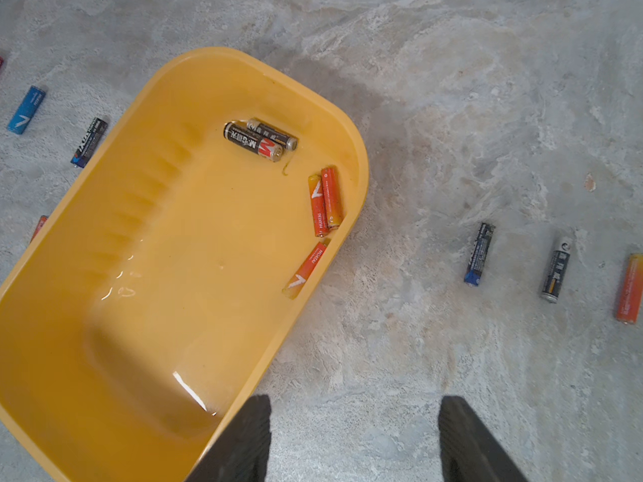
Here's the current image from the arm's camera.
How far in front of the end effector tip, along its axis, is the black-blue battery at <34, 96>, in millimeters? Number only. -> 266
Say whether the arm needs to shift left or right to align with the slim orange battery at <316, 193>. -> left
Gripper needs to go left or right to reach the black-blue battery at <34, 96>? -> left
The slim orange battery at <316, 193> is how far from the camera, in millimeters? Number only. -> 261
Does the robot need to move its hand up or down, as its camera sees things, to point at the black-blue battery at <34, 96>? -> up
